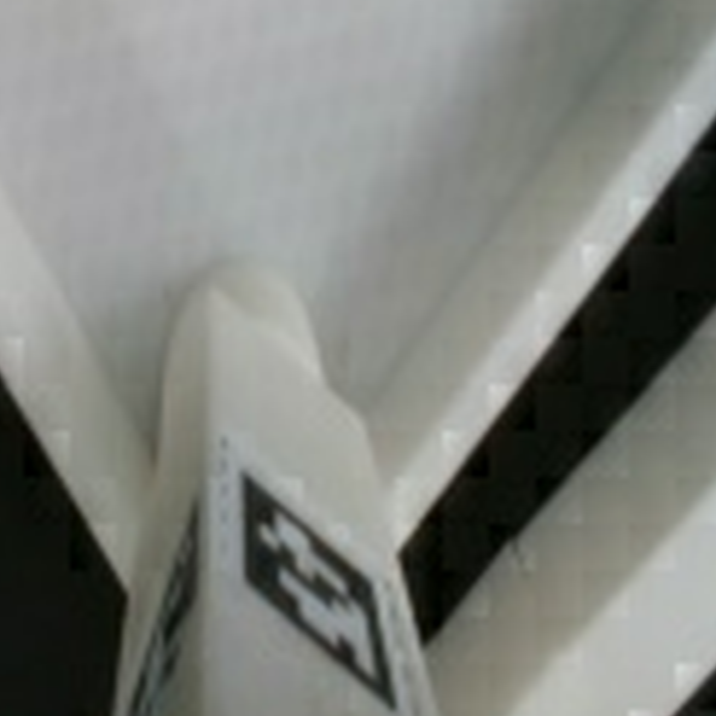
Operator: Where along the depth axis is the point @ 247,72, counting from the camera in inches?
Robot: I'd say 7.0 in.
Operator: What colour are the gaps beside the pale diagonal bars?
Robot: Black
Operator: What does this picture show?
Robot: A blurry close-up shows a pale gripper finger with black-and-white square markers in front of white surfaces and bars with dark gaps between them.
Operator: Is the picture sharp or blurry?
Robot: The picture is blurry.
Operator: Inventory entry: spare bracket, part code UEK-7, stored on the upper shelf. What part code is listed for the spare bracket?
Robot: The spare bracket's part code is UEK-7.
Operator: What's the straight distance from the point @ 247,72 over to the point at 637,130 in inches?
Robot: Roughly 2.8 in.
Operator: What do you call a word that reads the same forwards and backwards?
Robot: A palindrome
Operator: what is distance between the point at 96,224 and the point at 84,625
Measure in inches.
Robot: Roughly 2.0 in in a straight line.
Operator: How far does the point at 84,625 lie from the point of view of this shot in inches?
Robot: About 7.7 in.
